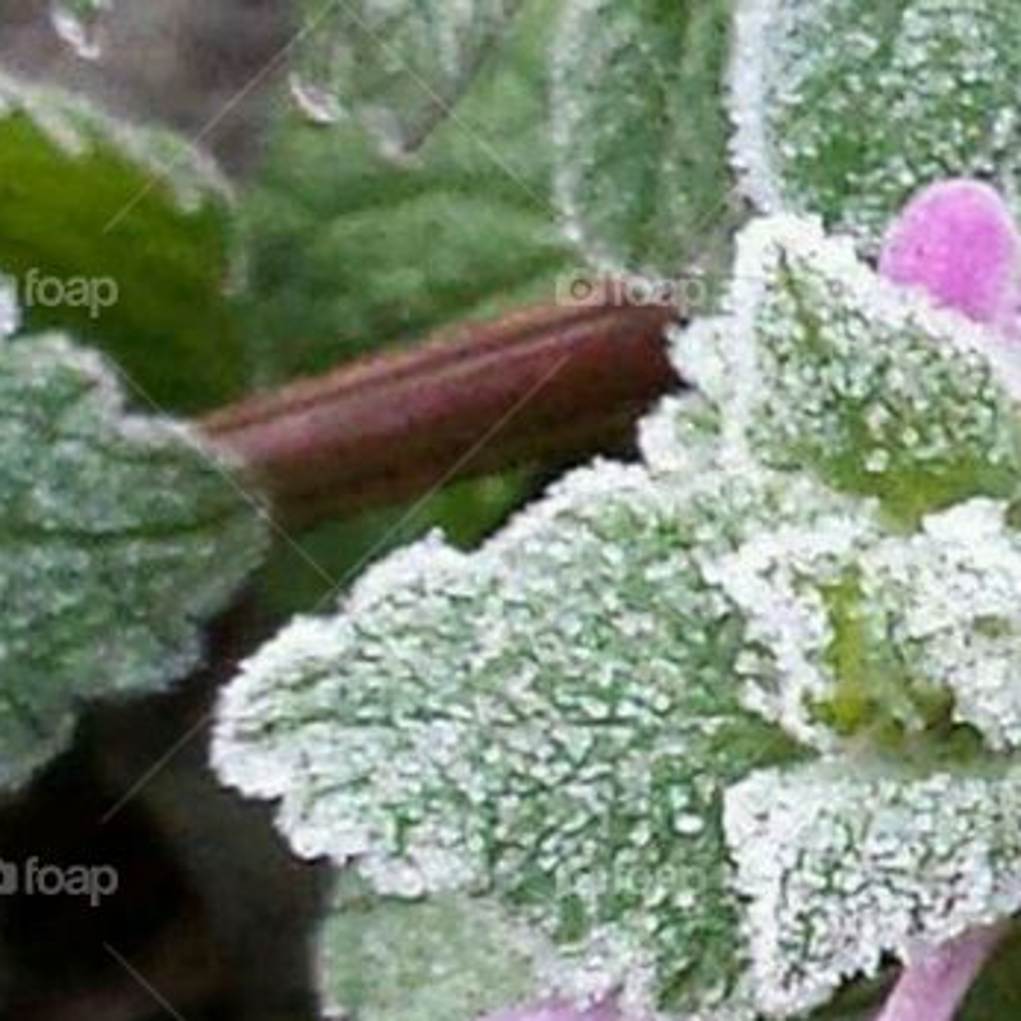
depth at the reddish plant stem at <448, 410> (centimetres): 15
